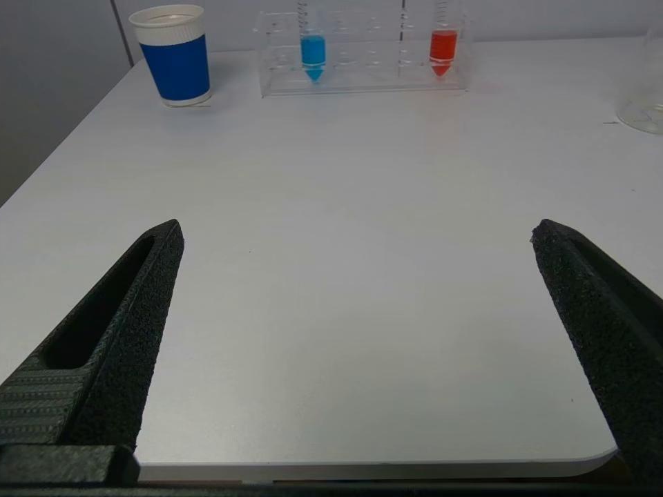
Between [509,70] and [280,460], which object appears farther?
[509,70]

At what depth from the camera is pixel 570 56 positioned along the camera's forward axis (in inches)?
23.85

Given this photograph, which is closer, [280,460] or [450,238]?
[280,460]

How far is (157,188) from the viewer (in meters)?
0.387

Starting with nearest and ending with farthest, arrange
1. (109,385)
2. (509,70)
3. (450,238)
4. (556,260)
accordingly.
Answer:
1. (109,385)
2. (556,260)
3. (450,238)
4. (509,70)

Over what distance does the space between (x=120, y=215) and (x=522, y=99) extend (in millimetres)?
439

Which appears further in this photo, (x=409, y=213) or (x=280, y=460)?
(x=409, y=213)

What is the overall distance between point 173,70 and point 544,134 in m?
0.396

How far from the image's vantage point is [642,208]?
1.138ft

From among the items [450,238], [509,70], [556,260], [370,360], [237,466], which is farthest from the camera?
[509,70]

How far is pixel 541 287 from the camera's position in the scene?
0.943 feet

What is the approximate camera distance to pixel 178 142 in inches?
17.78

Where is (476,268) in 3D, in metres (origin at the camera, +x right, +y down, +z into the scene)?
(0.098, 0.014, 0.302)

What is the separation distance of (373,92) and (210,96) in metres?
0.200

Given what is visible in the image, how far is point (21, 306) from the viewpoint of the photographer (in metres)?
0.287

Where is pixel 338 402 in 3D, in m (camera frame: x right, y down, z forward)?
(0.003, 0.080, 0.231)

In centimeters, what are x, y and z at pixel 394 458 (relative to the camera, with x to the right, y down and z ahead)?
(2.9, 9.9, 20.9)

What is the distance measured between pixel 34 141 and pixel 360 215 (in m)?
0.747

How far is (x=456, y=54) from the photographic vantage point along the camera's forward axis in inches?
20.42

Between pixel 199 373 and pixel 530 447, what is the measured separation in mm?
173

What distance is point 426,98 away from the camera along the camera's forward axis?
51.3 centimetres

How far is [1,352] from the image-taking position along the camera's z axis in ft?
0.854
